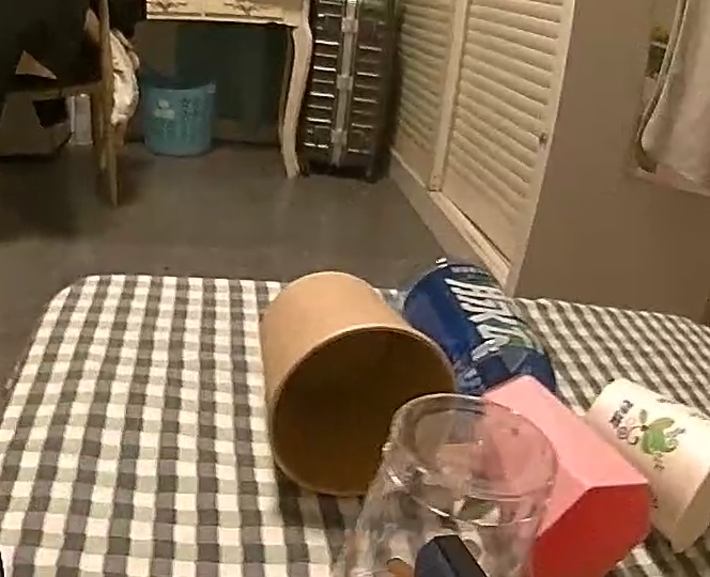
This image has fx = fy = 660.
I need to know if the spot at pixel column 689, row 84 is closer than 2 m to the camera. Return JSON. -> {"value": true}
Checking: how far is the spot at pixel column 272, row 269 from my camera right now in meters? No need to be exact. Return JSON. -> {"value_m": 1.7}
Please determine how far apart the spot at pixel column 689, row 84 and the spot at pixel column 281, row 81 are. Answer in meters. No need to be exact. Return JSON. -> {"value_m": 1.7}
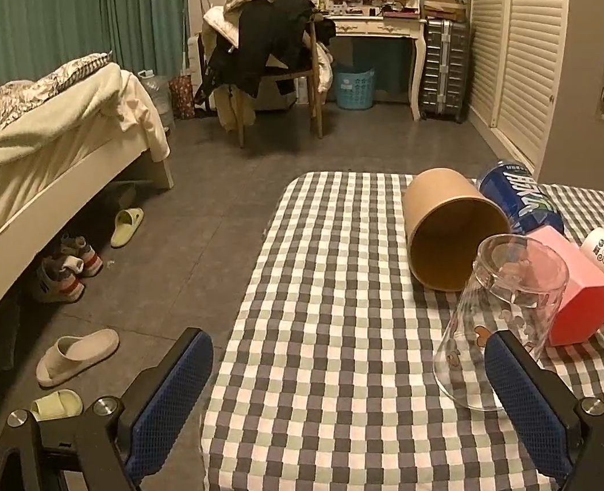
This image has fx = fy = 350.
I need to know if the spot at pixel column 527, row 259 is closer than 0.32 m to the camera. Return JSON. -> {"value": true}
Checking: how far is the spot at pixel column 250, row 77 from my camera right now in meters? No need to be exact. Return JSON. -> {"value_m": 1.6}
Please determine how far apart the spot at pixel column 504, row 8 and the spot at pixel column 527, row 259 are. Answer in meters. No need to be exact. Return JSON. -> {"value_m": 2.0}
